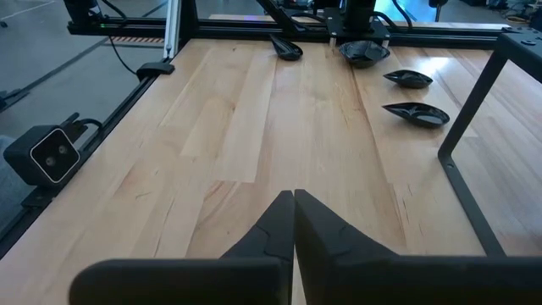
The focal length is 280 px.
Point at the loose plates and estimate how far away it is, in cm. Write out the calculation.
Location: (417, 112)
Opposite edges: (387, 105), (447, 122)
Apparent size = sqrt((447 - 387)^2 + (122 - 105)^2) = 62 px
Real size: about 8.0 cm
Distance from the camera = focal length * real size / apparent size = 280 * 8.0 / 62 = 36.1 cm
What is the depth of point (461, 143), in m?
0.335
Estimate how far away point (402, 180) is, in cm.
29.0
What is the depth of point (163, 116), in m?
0.377
